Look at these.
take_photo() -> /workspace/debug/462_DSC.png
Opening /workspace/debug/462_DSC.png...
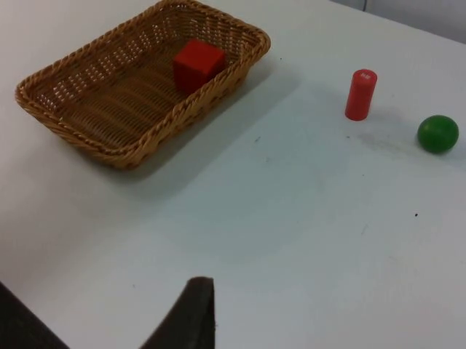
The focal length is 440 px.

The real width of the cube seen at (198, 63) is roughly 7.1 centimetres.
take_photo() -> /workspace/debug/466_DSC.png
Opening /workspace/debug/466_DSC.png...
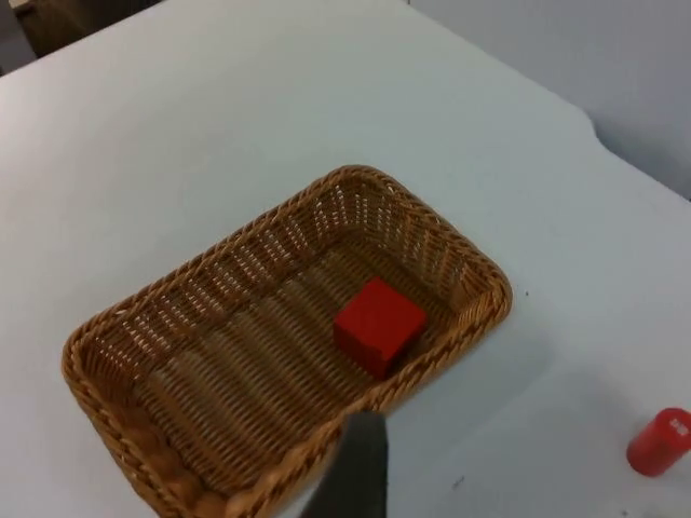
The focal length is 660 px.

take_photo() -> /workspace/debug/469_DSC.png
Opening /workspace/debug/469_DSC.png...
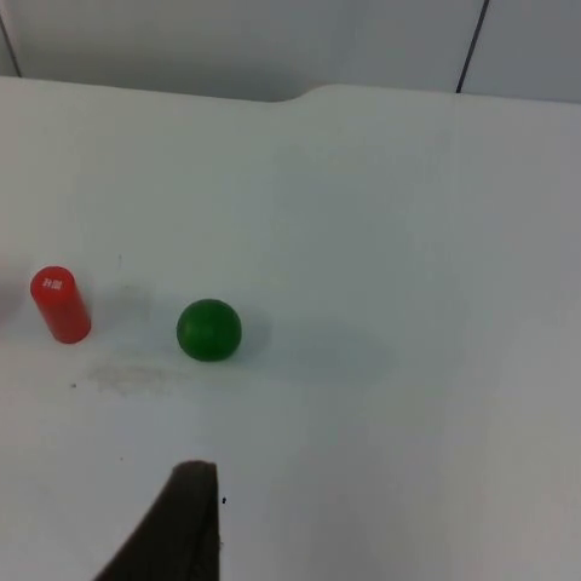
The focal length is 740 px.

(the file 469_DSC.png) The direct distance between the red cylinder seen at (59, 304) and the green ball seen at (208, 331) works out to 9.8 centimetres.
